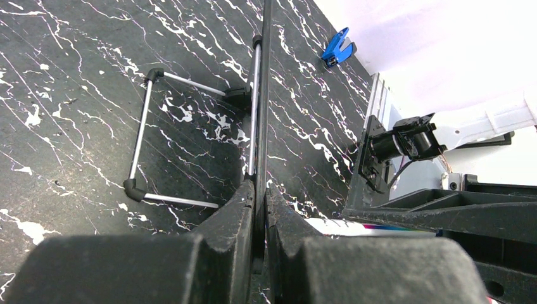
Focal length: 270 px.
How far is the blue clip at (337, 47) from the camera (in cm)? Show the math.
Actual size ≈ 6.1 cm
Edges: (331, 38), (345, 59)
Apparent size = sqrt((345 - 331)^2 + (59 - 38)^2) = 25 px
Depth = focal length * actual size / apparent size = 270 * 6.1 / 25 = 65.9 cm
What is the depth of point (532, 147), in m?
0.800
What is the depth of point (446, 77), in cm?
73.6
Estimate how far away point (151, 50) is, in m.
0.339
